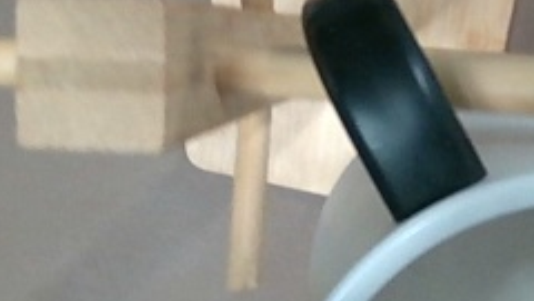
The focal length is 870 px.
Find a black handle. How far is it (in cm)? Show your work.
Pixel: (379, 79)
Endpoints: (340, 115), (431, 68)
Apparent span = sqrt((431 - 340)**2 + (115 - 68)**2) = 102 px
Real span ~ 1.5 cm
Distance = focal length * real span / apparent span = 870 * 1.5 / 102 = 12.8 cm
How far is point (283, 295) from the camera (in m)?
0.484
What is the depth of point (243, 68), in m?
0.164
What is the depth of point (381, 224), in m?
0.145
